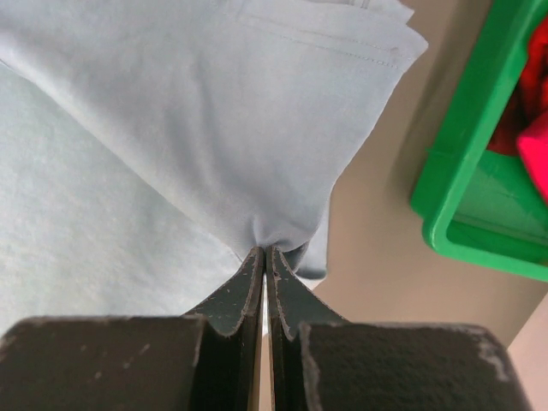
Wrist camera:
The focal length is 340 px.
Question: Roughly how far is the surface at (173, 86) from the surface at (84, 183) in the actual scene? No need to be exact.
Answer: 4 inches

Question: Looking at this photo, what's the depth of the surface at (121, 86)? No need to be exact.
Answer: 9 inches

Question: Is the surface at (526, 216) nearer to the point the photo was taken from than the surface at (22, 127)? Reply YES or NO.
Answer: NO

Question: Work out how far the surface at (22, 127) is from the surface at (24, 243). No need to be exact.
Answer: 3 inches

Question: How far away does the surface at (84, 183) sit from the point where this was shot? No need to be exact.
Answer: 10 inches

Question: Report the depth value at the surface at (24, 243). No need to be exact.
Answer: 10 inches

Question: Measure the straight-line distance from the surface at (143, 76) to the surface at (526, 216). No need to be exact.
Answer: 13 inches

Question: Looking at this photo, what's the depth of the surface at (143, 76)? No need to be exact.
Answer: 9 inches

